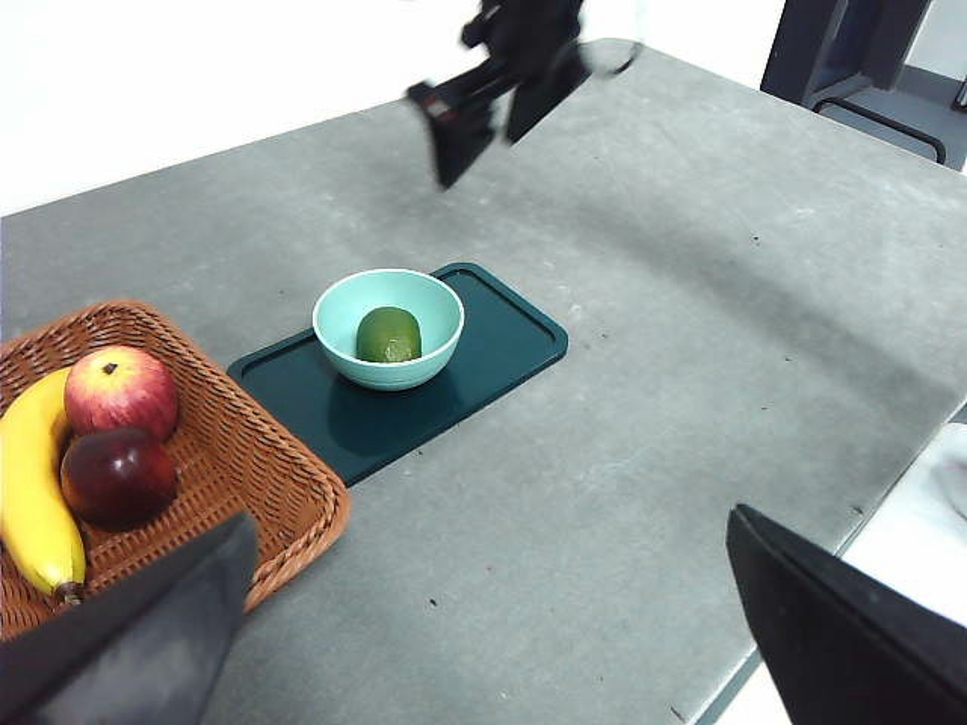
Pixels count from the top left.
If a scanner bar swept this photo starting at its right side, which would it pass over sooner, the banana or the olive-green avocado? Answer: The olive-green avocado
Measuring x from the photo's centre, increasing to the right, is the banana's horizontal error positive or negative? Answer: Negative
